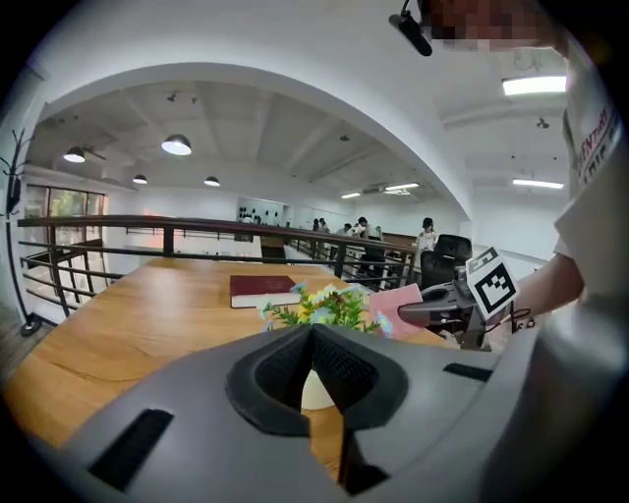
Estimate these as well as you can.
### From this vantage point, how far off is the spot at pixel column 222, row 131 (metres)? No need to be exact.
~3.11 metres

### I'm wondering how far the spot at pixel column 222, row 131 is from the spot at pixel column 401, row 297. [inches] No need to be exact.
~206 inches

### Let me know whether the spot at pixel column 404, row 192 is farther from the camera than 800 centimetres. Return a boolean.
False

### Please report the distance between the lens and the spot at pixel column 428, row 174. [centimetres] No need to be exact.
~170 centimetres

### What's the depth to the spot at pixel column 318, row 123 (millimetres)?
~2856 millimetres

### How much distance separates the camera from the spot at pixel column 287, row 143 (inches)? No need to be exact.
~154 inches

